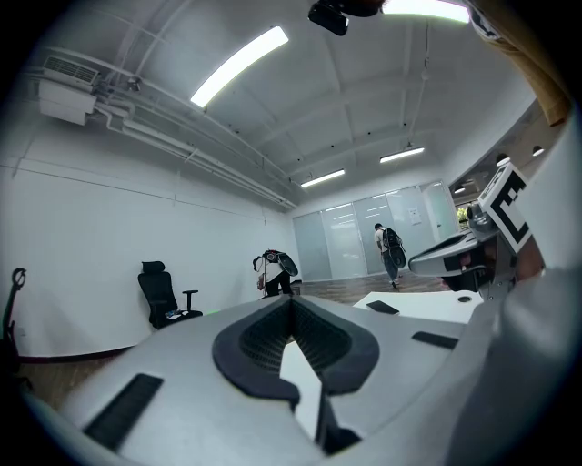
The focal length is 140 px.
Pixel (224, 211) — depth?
2.684 m

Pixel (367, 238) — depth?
3.840 m

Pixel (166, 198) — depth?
1.671 m

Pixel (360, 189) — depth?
3.987 m

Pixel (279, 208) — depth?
4.831 m

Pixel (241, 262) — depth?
2.812 m

